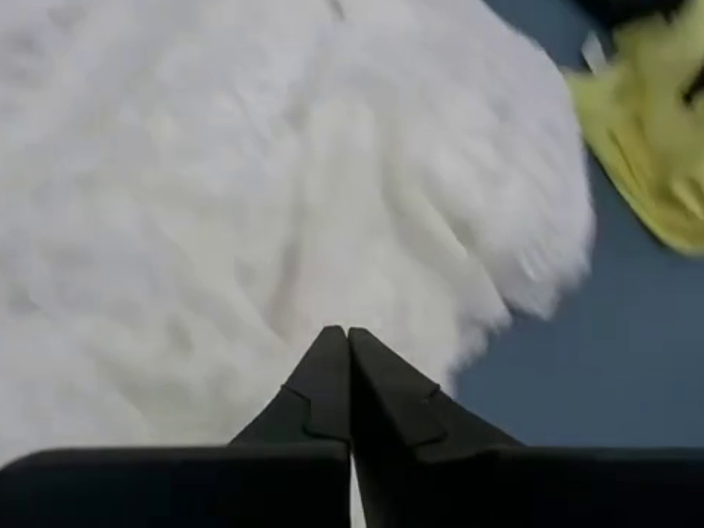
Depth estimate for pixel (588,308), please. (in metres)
0.351

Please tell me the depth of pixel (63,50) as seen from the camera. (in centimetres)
21.4

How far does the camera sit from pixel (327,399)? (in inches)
2.8

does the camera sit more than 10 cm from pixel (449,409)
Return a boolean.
false

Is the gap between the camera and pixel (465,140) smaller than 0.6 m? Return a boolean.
true

